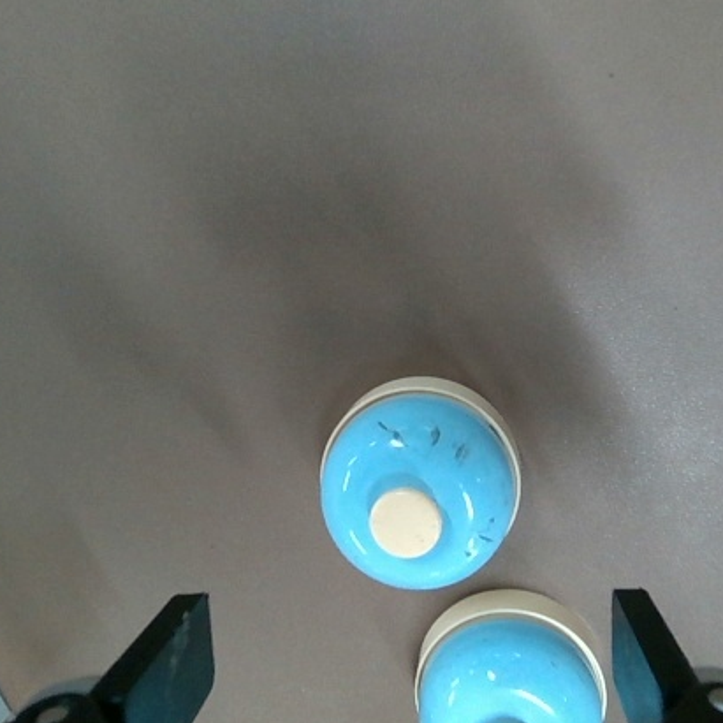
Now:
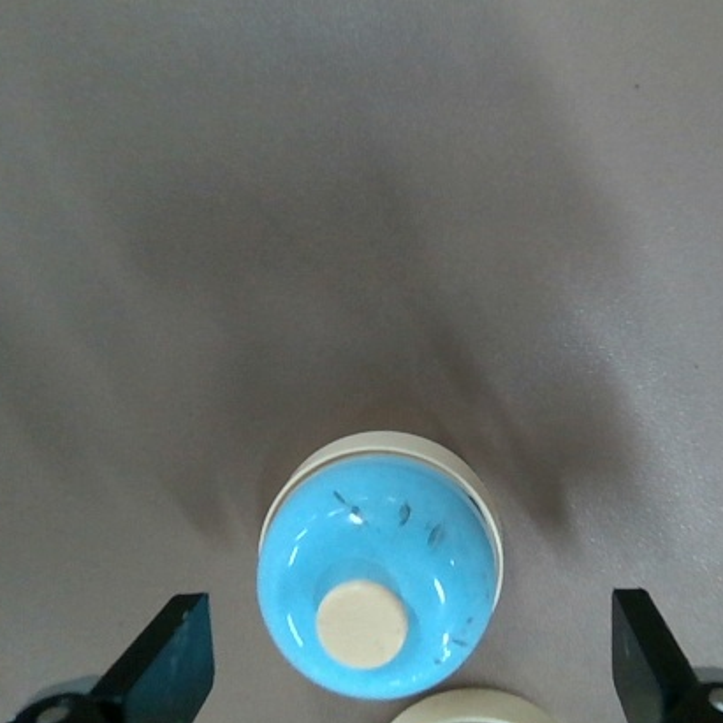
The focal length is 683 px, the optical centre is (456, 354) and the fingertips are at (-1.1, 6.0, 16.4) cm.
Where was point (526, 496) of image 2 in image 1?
[538, 426]
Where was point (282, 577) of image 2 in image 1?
[341, 491]
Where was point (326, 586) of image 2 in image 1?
[376, 494]
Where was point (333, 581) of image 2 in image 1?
[381, 490]
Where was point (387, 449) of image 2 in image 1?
[420, 389]
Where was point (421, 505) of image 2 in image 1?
[448, 430]
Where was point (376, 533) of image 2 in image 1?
[414, 453]
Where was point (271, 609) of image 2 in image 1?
[334, 517]
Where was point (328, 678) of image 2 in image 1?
[381, 569]
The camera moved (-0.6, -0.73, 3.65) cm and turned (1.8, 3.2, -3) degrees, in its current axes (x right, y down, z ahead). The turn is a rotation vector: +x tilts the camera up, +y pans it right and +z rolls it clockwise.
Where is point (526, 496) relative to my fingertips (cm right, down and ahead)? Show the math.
Same point in image 1: (538, 426)
Lens distortion: small
Corrected for the turn = (538, 426) rotated by (-1.8, -3.2, 3) degrees = (495, 451)
Disparity in y = 451 - 496 = -45 px
Pixels from centre = 451 - 354 = 97 px
Depth = (focal length · move down - pixels from centre · move ahead) / disparity = (683 · (-0.73) - 97 · 3.65) / (-45) = (-498.59 - 354.05) / (-45) = -852.64 / (-45) = 18.9 cm
Right of the camera = (x - centre x) · depth / focal length = (526 - 456) · 18.9 / 683 = 1.9 cm
Down from the camera = (y - centre y) · depth / focal length = (496 - 354) · 18.9 / 683 = 3.9 cm
Offset = (right, down, depth) - fingertips = (1.9, 3.9, 18.9) - (-1.1, 6.0, 16.4) = (3.0, -2.1, 2.5) cm
Between the fingers? no
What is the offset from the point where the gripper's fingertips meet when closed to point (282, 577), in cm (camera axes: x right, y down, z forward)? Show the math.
Same point in image 1: (341, 491)
Lens distortion: small
Corrected for the turn = (341, 491) rotated by (-1.8, -3.2, 3) degrees = (293, 508)
Disparity in y = 508 - 577 = -69 px
Pixels from centre = 508 - 354 = 154 px
Depth = (focal length · move down - pixels from centre · move ahead) / disparity = (683 · (-0.73) - 154 · 3.65) / (-69) = (-498.59 - 562.1) / (-69) = -1060.69 / (-69) = 15.4 cm
Right of the camera = (x - centre x) · depth / focal length = (282 - 456) · 15.4 / 683 = -3.9 cm
Down from the camera = (y - centre y) · depth / focal length = (577 - 354) · 15.4 / 683 = 5.0 cm
Offset = (right, down, depth) - fingertips = (-3.9, 5.0, 15.4) - (-1.1, 6.0, 16.4) = (-2.8, -1.0, -1.0) cm
Between the fingers? maybe
